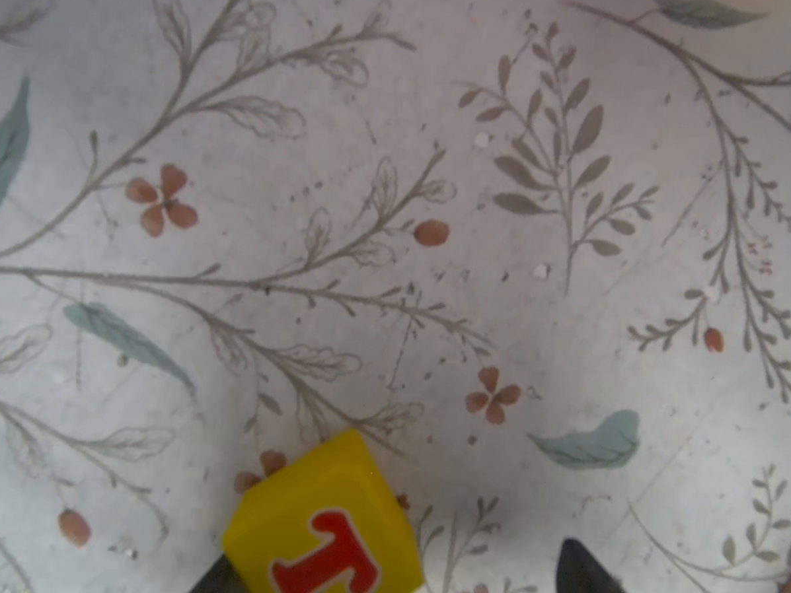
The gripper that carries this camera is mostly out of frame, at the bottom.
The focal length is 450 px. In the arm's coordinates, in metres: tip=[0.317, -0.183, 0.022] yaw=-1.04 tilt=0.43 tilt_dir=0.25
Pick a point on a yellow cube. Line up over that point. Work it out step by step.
Yellow cube: at (317, 539)
Going straight down, the gripper lands at: (400, 571)
Error right in the picture ≈ -0.017 m
Error up in the picture ≈ 0.011 m
Picture right, in the arm's axes = (cos(yaw), sin(yaw)) = (cos(-1.04), sin(-1.04)) = (0.506, -0.862)
Picture up, in the arm's axes = (-sin(yaw), cos(yaw)) = (0.862, 0.506)
Move = error right × picture right + error up × picture up = -0.017 × (0.506, -0.862) + 0.011 × (0.862, 0.506) = (0.001, 0.020) m
Goal = tip + move = (0.317, -0.183) + (0.001, 0.020) = (0.318, -0.163) m
Length of the move = √(0.001² + 0.020²) = 0.02002 m
Lined up already (within 0.02 m)? 0.02002 ≥ 0.02, so no
